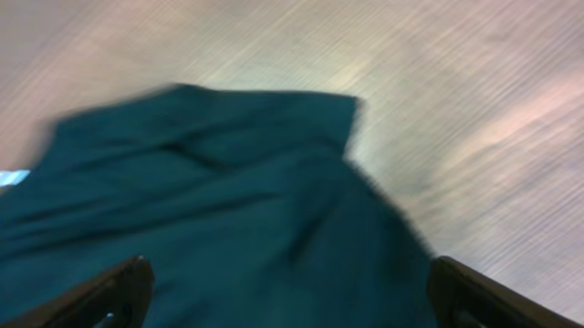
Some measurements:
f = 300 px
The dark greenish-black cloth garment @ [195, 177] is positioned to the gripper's left.
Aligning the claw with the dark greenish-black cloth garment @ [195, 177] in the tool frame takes 9 centimetres left and 6 centimetres down.
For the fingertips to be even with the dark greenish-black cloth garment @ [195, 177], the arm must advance 19 centimetres.
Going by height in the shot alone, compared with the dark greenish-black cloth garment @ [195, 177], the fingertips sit lower.
